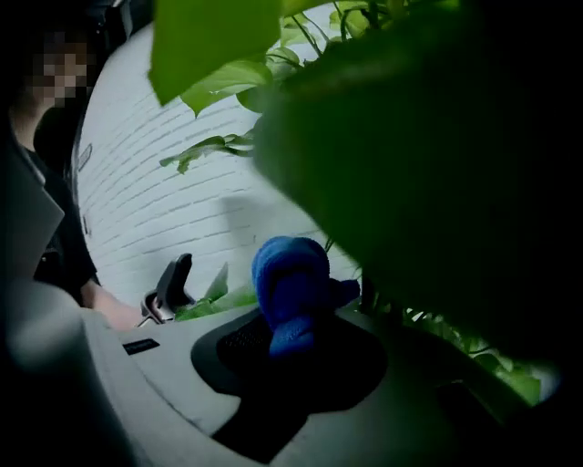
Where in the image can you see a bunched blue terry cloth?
(290, 286)

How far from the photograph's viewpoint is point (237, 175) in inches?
17.87

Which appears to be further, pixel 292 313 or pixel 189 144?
pixel 189 144

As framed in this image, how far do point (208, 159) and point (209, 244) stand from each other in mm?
329

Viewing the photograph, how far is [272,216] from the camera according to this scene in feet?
1.62

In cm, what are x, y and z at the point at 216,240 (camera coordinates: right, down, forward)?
(-29.5, 2.6, 49.4)

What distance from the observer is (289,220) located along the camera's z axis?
1.644 ft

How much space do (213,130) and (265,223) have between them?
414mm

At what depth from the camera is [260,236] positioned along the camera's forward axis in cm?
50.6

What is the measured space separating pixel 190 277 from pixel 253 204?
43.6cm

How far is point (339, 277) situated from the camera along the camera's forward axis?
573 mm

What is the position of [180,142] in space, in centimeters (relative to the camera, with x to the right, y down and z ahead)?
(-44.7, -36.5, 40.2)

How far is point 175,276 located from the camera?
0.14 metres

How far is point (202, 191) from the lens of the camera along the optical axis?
0.45 meters

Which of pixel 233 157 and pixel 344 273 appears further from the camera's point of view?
pixel 344 273

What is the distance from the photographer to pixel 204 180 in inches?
17.51

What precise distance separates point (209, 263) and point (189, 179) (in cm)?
34.3

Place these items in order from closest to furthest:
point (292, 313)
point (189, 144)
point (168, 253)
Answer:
point (292, 313), point (189, 144), point (168, 253)
